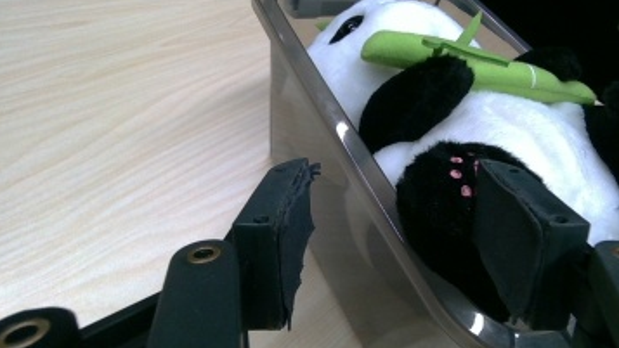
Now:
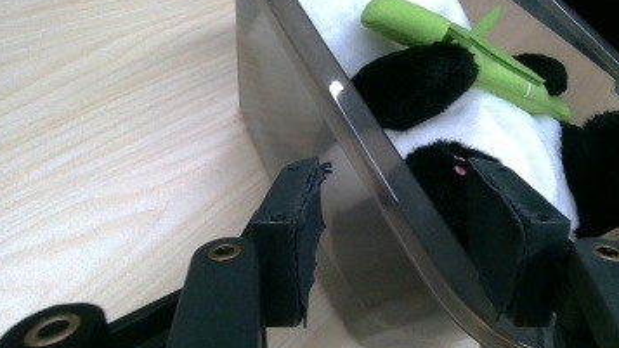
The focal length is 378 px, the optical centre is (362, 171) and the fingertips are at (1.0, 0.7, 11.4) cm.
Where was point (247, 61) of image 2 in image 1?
[280, 113]
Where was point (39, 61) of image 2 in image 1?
[106, 117]
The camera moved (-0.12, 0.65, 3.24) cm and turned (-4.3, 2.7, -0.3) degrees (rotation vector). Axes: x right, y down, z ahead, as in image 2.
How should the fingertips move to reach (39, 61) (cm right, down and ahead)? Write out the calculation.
Match in image 1: (106, 117)
Lens distortion: small
With the camera's turn undone = (106, 117) rotated by (4.3, -2.7, 0.3) degrees = (76, 84)
Disparity in x = 76 − 39 = 37 px
Pixels from centre = 76 − 362 = -286 px
Depth = (focal length × move right − pixels from centre × move ahead) ÷ disparity = (378 × (-0.12) − (-286) × 3.24) ÷ 37 = (-45.36 − (-926.64)) ÷ 37 = 881.28 ÷ 37 = 23.8 cm
Right of the camera ≈ -20.6 cm
Down from the camera ≈ -7.0 cm
From the fingertips = (right, down, depth) − fingertips = (-20.6, -7.0, 23.8) − (1.0, 0.7, 11.4) = (-21.6, -7.7, 12.4) cm
Would the fingertips close on that exact spot? no
